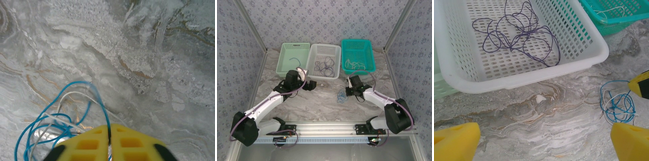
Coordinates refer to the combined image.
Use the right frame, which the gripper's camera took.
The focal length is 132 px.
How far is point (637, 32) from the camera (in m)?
0.510
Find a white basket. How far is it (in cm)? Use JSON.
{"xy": [535, 75], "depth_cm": 17.5}
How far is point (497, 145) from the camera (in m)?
0.219
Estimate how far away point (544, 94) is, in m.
0.285
